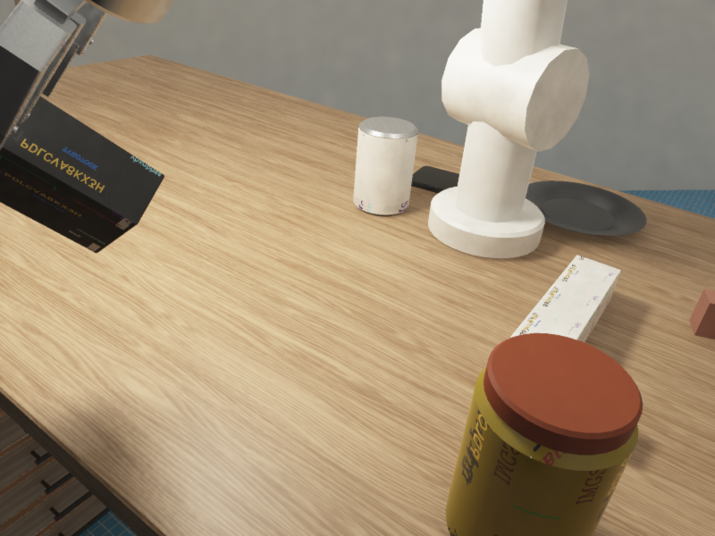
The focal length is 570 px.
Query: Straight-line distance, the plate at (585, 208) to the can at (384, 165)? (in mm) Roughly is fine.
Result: Approximately 303 millimeters.
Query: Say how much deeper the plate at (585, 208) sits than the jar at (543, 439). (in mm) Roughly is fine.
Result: Approximately 521 millimeters.
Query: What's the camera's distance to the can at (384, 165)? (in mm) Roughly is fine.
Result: Approximately 696 millimeters.
